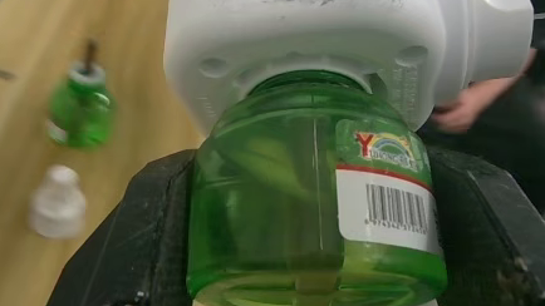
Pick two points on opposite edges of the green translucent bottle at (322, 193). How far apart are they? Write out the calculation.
Real size ≈ 3.6 cm
Edges: (192, 193), (430, 193)
Size in pixels = 430 - 192 = 238 px
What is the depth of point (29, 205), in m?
0.282
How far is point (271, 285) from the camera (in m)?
0.069
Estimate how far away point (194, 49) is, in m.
0.085
